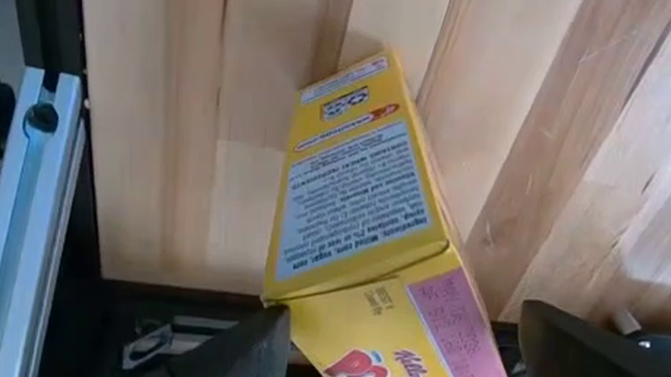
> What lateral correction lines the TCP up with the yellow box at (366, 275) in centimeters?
0.8 cm to the left
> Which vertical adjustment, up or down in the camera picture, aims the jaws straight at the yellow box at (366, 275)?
up
